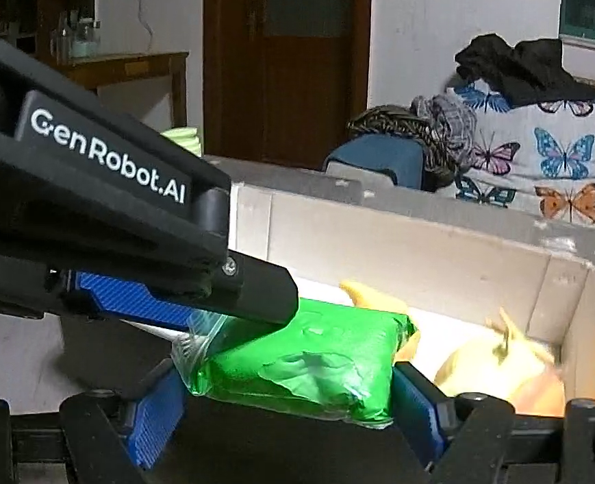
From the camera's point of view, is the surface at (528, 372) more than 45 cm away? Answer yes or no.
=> No.
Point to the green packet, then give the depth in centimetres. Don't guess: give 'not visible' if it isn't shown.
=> (304, 369), 13.4 cm
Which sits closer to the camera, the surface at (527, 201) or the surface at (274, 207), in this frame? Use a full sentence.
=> Comparing how far the surface at (527, 201) and the surface at (274, 207) are from the camera, the nearer is the surface at (274, 207).
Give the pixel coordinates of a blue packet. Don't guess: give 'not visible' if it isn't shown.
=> not visible
